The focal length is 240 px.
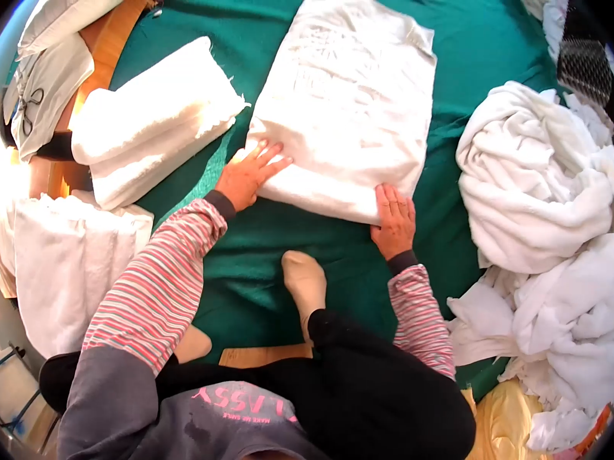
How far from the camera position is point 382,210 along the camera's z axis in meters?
0.42

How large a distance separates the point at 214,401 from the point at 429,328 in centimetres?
35.0

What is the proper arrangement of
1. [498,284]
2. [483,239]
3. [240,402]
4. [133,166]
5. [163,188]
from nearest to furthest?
[240,402]
[133,166]
[483,239]
[163,188]
[498,284]

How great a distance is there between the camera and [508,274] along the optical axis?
1.392 ft

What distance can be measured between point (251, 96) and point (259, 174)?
0.559 ft

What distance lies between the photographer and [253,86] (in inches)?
15.43

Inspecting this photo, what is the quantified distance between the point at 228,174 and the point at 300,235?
0.626ft

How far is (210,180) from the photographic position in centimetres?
44.4

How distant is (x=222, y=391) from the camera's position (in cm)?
21.1

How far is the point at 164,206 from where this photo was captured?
438mm

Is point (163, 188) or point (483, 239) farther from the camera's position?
point (163, 188)

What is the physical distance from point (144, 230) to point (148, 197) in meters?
0.07

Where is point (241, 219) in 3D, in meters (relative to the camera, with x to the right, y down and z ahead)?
(-0.130, -0.021, 0.458)

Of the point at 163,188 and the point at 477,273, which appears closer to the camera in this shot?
the point at 163,188

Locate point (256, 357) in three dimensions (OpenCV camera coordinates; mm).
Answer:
(-120, 307, 498)

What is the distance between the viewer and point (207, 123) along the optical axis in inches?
13.54

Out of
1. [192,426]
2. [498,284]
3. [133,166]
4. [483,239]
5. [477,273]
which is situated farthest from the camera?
[477,273]

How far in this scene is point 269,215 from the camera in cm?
46.5

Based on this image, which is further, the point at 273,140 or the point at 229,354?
the point at 229,354

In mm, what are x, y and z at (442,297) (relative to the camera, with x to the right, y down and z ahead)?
(374, 181, 551)

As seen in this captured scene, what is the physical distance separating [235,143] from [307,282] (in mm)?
310

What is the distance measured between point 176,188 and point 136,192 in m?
0.09

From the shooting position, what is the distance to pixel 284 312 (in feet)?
1.68
